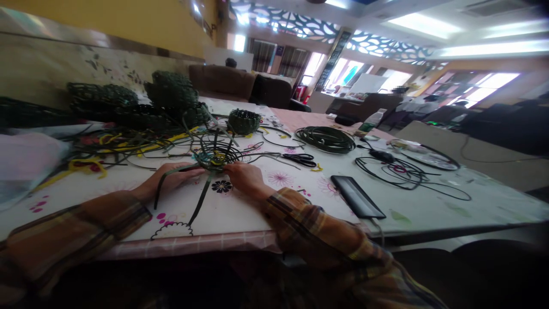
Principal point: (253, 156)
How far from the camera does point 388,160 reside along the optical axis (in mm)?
623

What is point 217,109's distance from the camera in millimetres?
821

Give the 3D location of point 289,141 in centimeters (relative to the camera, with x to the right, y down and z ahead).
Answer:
(16.7, -9.6, 62.8)

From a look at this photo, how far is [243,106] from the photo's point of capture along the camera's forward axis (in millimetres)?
1012

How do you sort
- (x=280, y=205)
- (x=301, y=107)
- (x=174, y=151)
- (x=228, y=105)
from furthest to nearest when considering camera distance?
(x=301, y=107)
(x=228, y=105)
(x=174, y=151)
(x=280, y=205)

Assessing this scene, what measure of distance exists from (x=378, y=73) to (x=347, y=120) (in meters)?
6.717

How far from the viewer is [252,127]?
593mm

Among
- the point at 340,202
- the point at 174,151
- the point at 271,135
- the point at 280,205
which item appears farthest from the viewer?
the point at 271,135

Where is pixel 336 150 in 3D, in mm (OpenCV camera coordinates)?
(372, -41, 598)

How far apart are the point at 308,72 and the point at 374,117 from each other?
20.125 feet

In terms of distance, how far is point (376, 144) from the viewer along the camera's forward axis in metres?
0.794

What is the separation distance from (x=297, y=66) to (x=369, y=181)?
6327mm

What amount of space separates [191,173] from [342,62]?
760.5cm

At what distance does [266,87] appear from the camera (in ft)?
5.173

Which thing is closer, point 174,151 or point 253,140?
point 174,151

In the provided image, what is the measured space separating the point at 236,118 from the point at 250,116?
10.1 cm

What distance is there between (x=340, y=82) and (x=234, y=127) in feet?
24.175

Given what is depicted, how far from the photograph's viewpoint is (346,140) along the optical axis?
2.284 feet

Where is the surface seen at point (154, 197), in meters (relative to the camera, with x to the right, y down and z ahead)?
(-0.184, 0.098, 0.247)

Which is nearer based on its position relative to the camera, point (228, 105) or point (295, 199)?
point (295, 199)

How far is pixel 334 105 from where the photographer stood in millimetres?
3730

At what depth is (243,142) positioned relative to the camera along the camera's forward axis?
1.852 ft

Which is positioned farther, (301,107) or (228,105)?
(301,107)
